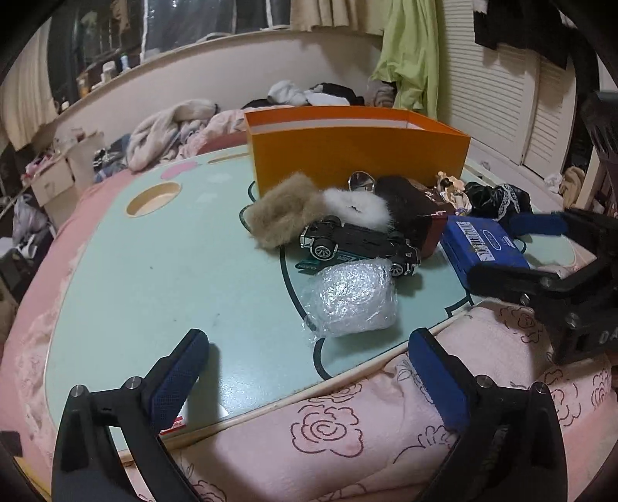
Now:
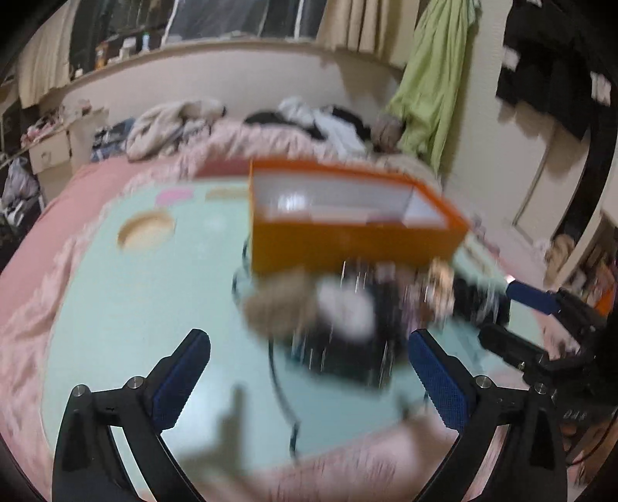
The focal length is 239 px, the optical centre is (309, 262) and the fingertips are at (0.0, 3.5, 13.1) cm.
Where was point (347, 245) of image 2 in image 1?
[349, 157]
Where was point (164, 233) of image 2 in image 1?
[171, 196]
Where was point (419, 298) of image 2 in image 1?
[432, 195]
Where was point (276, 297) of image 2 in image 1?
[277, 197]
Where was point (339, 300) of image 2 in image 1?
[346, 196]
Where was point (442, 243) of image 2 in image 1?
[446, 153]
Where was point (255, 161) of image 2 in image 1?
[248, 113]
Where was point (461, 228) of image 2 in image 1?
[463, 137]
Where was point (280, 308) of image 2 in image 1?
[283, 206]
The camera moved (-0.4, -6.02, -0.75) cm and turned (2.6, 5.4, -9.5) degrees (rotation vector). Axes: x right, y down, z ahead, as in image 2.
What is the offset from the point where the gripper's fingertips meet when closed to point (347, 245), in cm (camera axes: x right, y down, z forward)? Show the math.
Same point in image 1: (349, 157)
Lens distortion: too large to triangulate
Depth ≈ 19.1 cm
Right of the camera = (x − centre x) × depth ÷ focal length = (347 − 309) × 19.1 ÷ 239 = 3.0 cm
Down from the camera = (y − centre y) × depth ÷ focal length = (245 − 262) × 19.1 ÷ 239 = -1.4 cm
From the fingertips = (right, down, depth) − fingertips = (3.0, -1.4, 19.1) − (0.0, 3.5, 13.1) = (3.0, -4.9, 6.0) cm
If I closed now, would that point be between the fingertips? no
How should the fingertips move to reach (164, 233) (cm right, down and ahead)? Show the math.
Same point in image 1: (171, 196)
Lens distortion: too large to triangulate
Depth ≈ 22.9 cm
Right of the camera ≈ -16.1 cm
Down from the camera ≈ -3.2 cm
From the fingertips = (right, down, depth) − fingertips = (-16.1, -3.2, 22.9) − (0.0, 3.5, 13.1) = (-16.1, -6.7, 9.8) cm
If I closed now, would that point be between the fingertips? no
